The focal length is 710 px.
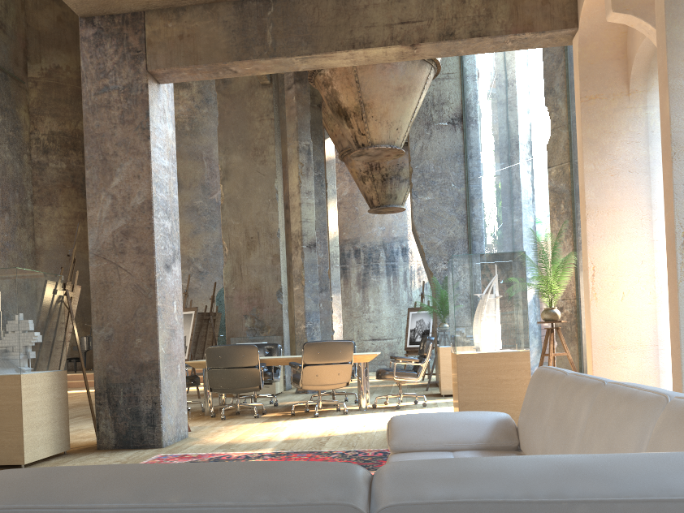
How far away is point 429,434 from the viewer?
3090mm

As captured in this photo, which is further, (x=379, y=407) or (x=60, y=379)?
(x=379, y=407)

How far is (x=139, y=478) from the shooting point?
829 mm

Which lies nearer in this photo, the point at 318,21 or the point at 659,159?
the point at 318,21

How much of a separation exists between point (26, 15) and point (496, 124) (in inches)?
1687

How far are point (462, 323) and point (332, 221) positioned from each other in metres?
46.7

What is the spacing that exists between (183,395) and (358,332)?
12854 millimetres

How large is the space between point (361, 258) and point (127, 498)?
61.8 feet

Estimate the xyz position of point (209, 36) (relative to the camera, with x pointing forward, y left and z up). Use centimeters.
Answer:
(642, 116, 189)

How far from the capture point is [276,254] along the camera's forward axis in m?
13.2

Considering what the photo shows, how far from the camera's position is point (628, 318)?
5.87 metres

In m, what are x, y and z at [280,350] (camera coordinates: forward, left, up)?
(10.29, 0.89, -1.36)

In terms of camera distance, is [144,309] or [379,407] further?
[379,407]

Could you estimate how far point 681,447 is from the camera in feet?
4.44

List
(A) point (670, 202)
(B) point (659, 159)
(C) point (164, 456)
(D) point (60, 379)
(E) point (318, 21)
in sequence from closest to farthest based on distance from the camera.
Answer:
(A) point (670, 202) → (C) point (164, 456) → (D) point (60, 379) → (E) point (318, 21) → (B) point (659, 159)

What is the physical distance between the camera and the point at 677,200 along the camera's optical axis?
4054 millimetres

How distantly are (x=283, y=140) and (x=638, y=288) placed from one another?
647 inches

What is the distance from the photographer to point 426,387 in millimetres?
12322

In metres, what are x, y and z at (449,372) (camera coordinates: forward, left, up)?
(10.24, -1.55, -1.67)

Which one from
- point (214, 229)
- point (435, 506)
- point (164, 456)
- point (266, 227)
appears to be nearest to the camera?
point (435, 506)

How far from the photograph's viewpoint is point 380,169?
1515cm

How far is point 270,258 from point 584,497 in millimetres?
12605

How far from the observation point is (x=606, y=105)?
6084mm
